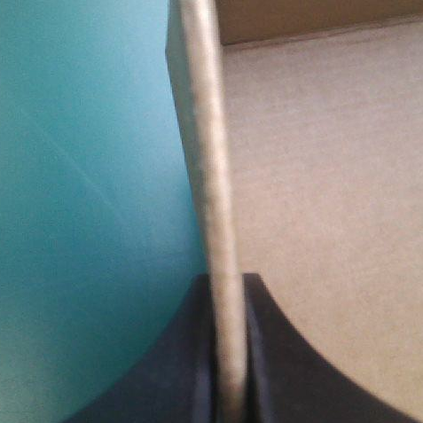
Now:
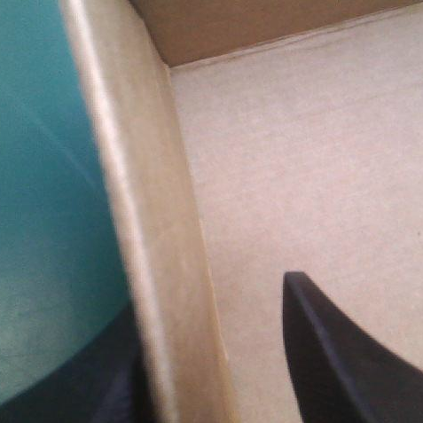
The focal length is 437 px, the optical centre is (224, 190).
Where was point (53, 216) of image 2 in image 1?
[103, 255]
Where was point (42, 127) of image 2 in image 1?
[101, 195]
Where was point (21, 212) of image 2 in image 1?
[82, 251]
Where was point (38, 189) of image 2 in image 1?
[95, 236]
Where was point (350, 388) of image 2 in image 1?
on the gripper
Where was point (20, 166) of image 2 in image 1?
[84, 220]
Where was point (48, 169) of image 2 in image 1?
[102, 223]
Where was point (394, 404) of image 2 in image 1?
on the gripper
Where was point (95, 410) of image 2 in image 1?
on the gripper
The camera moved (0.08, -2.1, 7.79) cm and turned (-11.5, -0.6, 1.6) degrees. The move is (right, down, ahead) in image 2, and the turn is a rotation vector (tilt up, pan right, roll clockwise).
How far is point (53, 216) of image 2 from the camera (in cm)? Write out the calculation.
In image 1: (103, 255)
Lens distortion: small
With the camera's turn undone = (103, 255) rotated by (11.5, 0.6, -1.6) degrees = (110, 170)
Parallax in x = 110 − 53 = 57 px
Pixels from centre = 110 − 224 = -114 px
Depth = (focal length × move right − pixels from centre × move ahead) ÷ parallax = (437 × 0.08 − (-114) × 7.79) ÷ 57 = (34.96 − (-888.06)) ÷ 57 = 923.02 ÷ 57 = 16.2 cm
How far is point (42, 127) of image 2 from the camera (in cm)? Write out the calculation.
In image 1: (101, 195)
Lens distortion: small
With the camera's turn undone = (101, 195) rotated by (11.5, 0.6, -1.6) degrees = (103, 110)
Parallax in x = 103 − 42 = 61 px
Pixels from centre = 103 − 224 = -121 px
Depth = (focal length × move right − pixels from centre × move ahead) ÷ parallax = (437 × 0.08 − (-121) × 7.79) ÷ 61 = (34.96 − (-942.59)) ÷ 61 = 977.55 ÷ 61 = 16.0 cm
